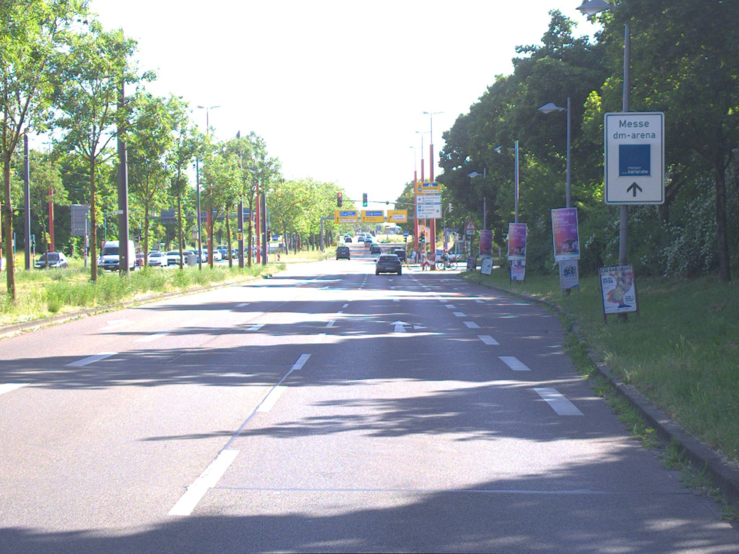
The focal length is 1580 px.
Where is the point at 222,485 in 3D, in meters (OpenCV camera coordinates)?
(-0.95, 1.35, 10.27)

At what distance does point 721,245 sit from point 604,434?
3323 centimetres

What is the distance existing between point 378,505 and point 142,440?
3.63 m

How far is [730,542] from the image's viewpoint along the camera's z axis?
8556mm

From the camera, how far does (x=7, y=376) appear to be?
18.8 m

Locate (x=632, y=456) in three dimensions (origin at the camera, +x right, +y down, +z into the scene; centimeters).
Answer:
(200, 136, 1204)

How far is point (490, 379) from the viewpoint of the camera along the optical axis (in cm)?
1923

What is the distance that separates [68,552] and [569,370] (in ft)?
44.7

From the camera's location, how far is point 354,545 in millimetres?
8254

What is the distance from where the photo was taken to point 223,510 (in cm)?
938

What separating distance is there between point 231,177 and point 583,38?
26.8m

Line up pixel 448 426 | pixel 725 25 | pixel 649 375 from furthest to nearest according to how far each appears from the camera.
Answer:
1. pixel 725 25
2. pixel 649 375
3. pixel 448 426

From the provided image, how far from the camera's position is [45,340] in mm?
26017

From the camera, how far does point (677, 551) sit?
8266mm

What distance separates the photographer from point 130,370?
19845 mm

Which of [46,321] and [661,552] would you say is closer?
[661,552]

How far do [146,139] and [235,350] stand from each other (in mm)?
22578

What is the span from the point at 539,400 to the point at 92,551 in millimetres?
9096

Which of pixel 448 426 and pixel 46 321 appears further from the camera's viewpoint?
pixel 46 321

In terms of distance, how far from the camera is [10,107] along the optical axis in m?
34.3

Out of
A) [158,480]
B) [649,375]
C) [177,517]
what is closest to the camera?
[177,517]

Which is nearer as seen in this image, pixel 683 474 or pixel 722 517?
pixel 722 517

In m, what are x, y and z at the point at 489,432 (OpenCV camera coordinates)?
(1.02, 1.32, 13.47)
